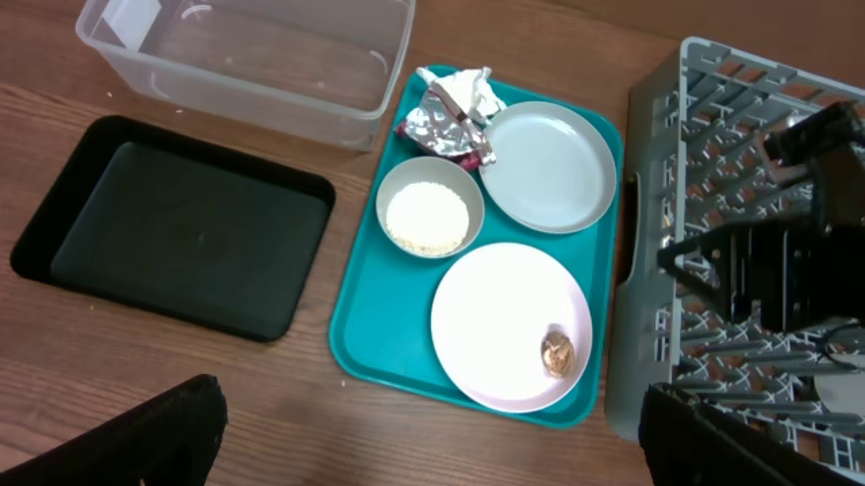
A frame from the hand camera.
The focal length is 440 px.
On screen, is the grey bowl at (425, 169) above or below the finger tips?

above

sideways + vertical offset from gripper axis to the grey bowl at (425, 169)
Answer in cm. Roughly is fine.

1 to the left and 8 down

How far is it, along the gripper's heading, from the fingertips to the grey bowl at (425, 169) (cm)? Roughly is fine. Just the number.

43

